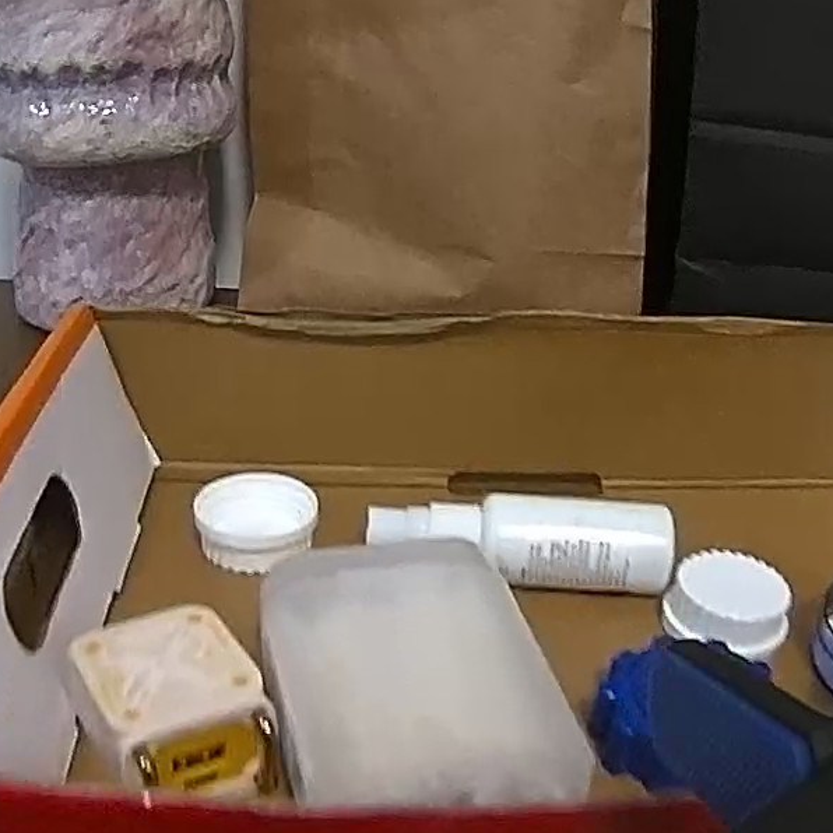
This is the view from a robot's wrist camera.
### If each half of the frame held a separate inventory, which half's inventory, left or right, would contain the cream square jar located at 172,695?
left

### Sweeping a vertical line from the image's left edge toward its right, would it reach the white spray bottle located at 551,541 before the cream square jar located at 172,695?
no

